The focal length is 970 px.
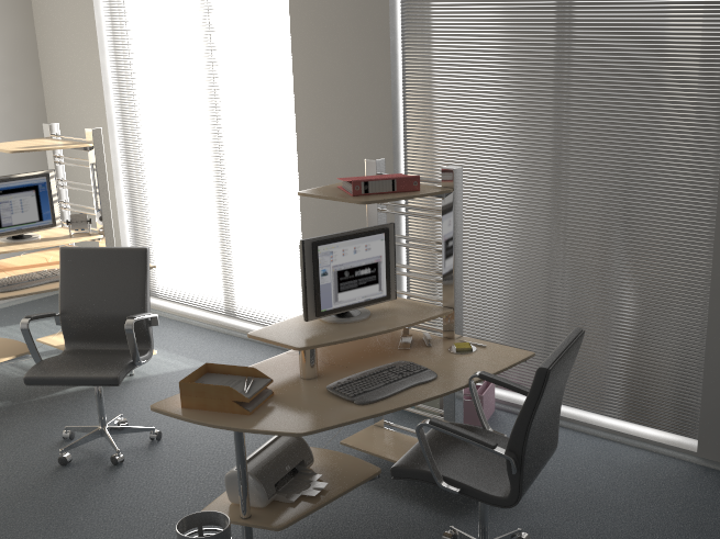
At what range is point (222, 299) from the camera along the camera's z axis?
7298 mm

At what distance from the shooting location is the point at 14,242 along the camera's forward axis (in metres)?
6.28

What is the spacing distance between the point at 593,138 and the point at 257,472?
7.93 feet

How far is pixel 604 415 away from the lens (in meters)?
5.31

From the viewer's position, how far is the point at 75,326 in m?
5.44

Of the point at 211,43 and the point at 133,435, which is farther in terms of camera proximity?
the point at 211,43

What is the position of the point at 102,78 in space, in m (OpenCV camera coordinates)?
(-1.91, -1.42, 7.55)

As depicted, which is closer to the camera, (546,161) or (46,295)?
(546,161)

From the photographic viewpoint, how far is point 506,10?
5.20 m

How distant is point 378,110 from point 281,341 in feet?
6.71

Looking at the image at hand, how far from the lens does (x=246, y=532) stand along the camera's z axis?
159 inches

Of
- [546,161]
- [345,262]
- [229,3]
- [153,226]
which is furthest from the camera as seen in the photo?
[153,226]

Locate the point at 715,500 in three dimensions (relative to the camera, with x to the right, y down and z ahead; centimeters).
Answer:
(170, 111, 452)

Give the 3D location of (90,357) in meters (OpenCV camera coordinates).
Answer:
(-1.42, 0.47, 5.28)

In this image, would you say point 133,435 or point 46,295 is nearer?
point 133,435

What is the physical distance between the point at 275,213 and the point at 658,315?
282 cm

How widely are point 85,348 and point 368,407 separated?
2.17 metres

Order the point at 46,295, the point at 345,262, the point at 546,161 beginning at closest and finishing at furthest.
the point at 345,262 < the point at 546,161 < the point at 46,295

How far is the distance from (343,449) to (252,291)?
2.09 m

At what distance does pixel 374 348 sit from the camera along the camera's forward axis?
15.2 feet

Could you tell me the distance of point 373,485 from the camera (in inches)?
190

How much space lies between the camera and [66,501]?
4823 mm

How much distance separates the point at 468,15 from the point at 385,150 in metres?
0.95
